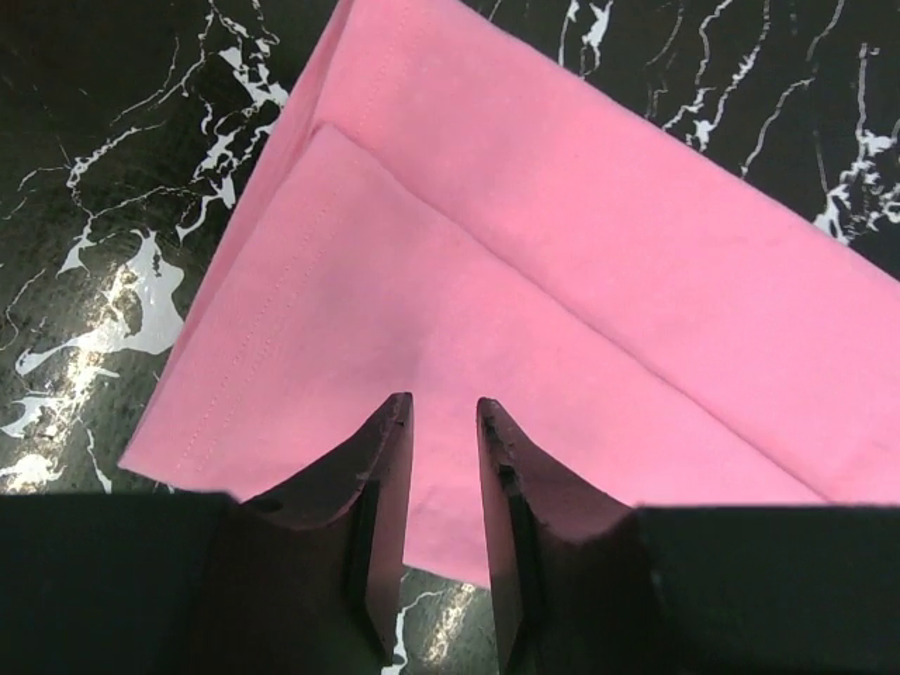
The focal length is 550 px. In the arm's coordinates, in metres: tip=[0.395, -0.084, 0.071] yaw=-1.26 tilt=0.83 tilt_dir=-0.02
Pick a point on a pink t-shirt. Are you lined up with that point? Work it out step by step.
Pink t-shirt: pixel (563, 253)
Going straight down, the gripper lands at: (395, 381)
Error right in the image ≈ 0.066 m
Error up in the image ≈ 0.048 m
Image right, in the arm's axes = (cos(yaw), sin(yaw)) = (cos(-1.26), sin(-1.26)) = (0.306, -0.952)
Image up, in the arm's axes = (-sin(yaw), cos(yaw)) = (0.952, 0.306)
Move = error right × image right + error up × image up = 0.066 × (0.306, -0.952) + 0.048 × (0.952, 0.306) = (0.066, -0.048) m
Goal = tip + move = (0.395, -0.084) + (0.066, -0.048) = (0.461, -0.132) m
Length of the move = √(0.066² + (-0.048)²) = 0.082 m
Lined up (within 0.02 m)? 0.082 ≥ 0.02, so no
